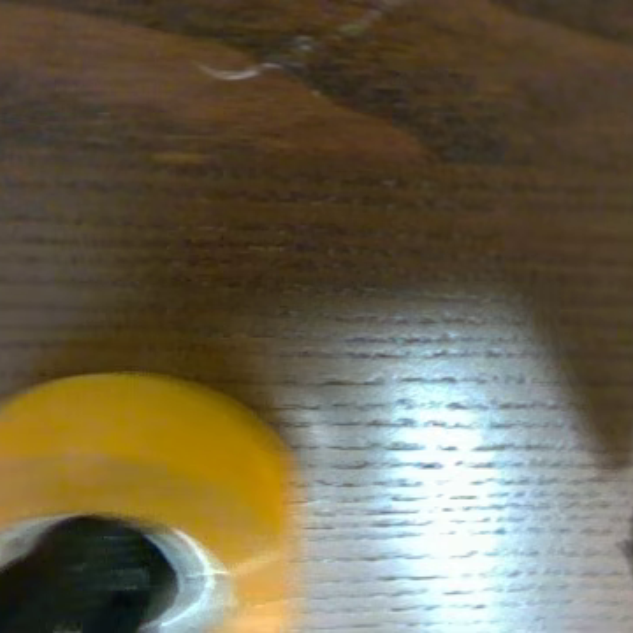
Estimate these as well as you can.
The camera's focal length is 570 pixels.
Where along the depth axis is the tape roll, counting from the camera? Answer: 74 millimeters
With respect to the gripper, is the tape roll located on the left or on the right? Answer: left
